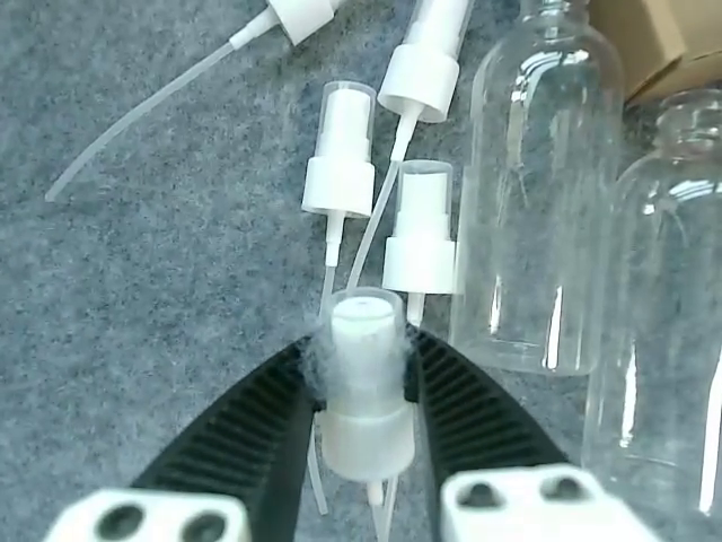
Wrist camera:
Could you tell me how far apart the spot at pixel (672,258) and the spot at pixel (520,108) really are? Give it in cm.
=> 6.7
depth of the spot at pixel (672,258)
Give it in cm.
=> 15.7
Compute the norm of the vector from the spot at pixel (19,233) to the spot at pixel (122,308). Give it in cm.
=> 5.2
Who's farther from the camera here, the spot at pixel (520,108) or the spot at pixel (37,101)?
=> spot at pixel (37,101)
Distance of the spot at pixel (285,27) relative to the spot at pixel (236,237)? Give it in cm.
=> 7.3
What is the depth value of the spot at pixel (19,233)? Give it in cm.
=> 20.0
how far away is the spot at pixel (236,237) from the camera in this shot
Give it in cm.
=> 18.6
